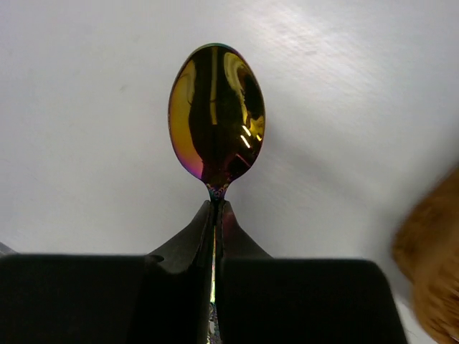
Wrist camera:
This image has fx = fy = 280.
Operator: the shiny spoon at (217, 115), width
[A] 9 millimeters [B] 15 millimeters [C] 26 millimeters [D] 43 millimeters
Robot: [D] 43 millimeters
Operator: What's the overall length of the shiny spoon at (217, 115)?
[A] 70 millimeters [B] 46 millimeters
Robot: [A] 70 millimeters
Operator: How far is the shiny spoon at (217, 115) from where the picture was taken?
[A] 121 millimeters [B] 64 millimeters [C] 228 millimeters [D] 34 millimeters
Robot: [A] 121 millimeters
